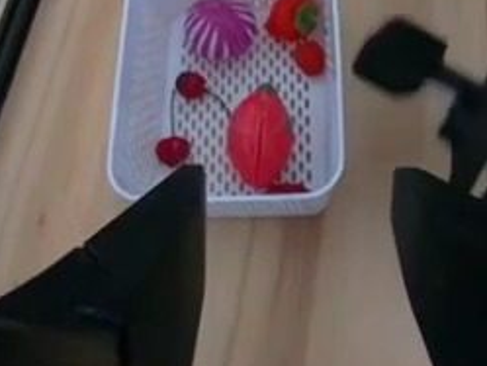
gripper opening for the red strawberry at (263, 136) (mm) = 52
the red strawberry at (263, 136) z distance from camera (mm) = 439
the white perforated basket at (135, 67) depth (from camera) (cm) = 47
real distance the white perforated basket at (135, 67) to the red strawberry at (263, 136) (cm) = 11
